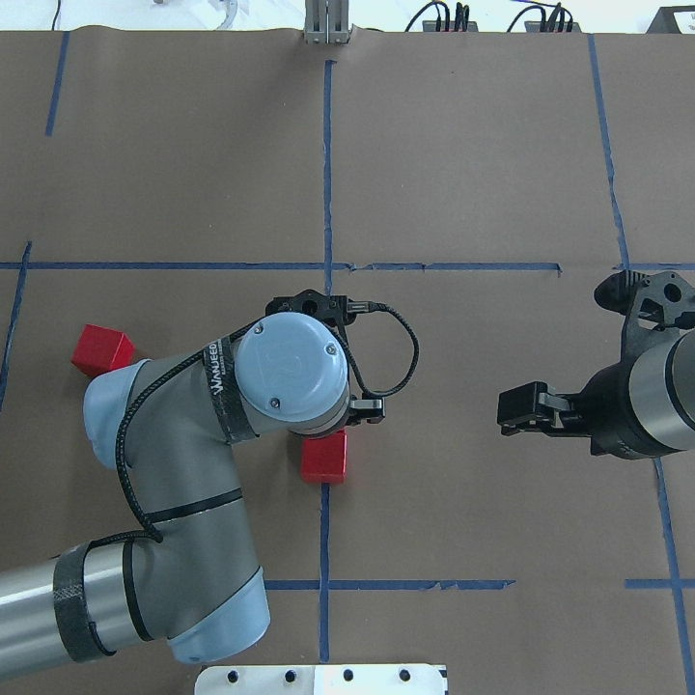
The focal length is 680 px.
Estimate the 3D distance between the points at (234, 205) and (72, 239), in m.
0.220
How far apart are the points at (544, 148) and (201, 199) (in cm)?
49.6
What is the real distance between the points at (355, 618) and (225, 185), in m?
0.587
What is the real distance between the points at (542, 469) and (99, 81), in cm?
82.5
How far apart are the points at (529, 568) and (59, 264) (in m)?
0.701
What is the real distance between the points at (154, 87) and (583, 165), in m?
0.635
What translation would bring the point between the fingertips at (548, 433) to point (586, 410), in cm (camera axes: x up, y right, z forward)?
3.3, -0.8, -12.2
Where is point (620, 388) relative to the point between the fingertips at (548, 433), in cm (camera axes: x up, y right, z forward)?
5.2, 0.5, -15.3
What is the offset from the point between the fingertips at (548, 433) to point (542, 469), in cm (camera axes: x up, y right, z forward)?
-6.4, 4.3, 16.7
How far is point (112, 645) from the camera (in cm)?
47.6
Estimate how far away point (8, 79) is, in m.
1.001
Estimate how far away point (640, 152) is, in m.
0.972
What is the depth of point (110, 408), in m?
0.486
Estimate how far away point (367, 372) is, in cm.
84.9
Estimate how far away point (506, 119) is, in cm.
98.4
